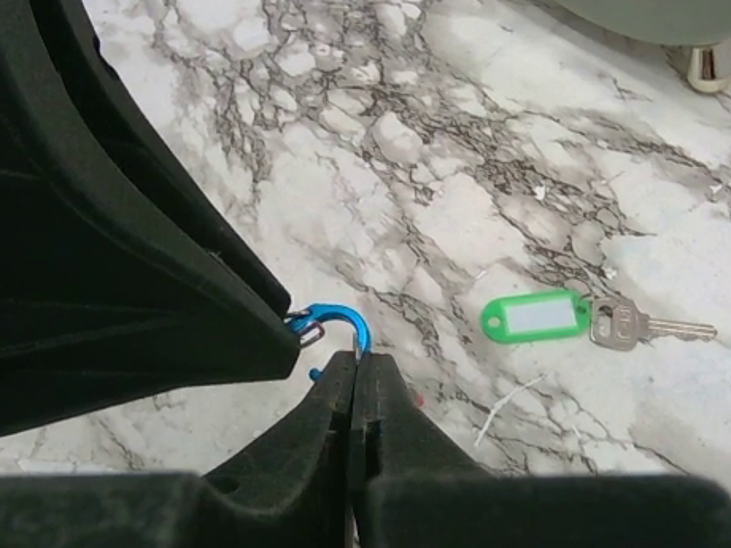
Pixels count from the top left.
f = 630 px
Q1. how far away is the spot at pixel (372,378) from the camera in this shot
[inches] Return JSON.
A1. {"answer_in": 4.8}

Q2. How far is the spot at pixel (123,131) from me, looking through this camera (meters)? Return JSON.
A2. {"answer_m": 0.128}

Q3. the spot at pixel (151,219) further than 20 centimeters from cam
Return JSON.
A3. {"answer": false}

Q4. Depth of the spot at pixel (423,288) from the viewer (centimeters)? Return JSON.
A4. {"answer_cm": 29.2}

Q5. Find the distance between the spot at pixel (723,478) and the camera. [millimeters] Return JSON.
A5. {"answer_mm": 232}

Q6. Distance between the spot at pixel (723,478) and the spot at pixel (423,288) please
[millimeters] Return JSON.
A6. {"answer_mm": 145}

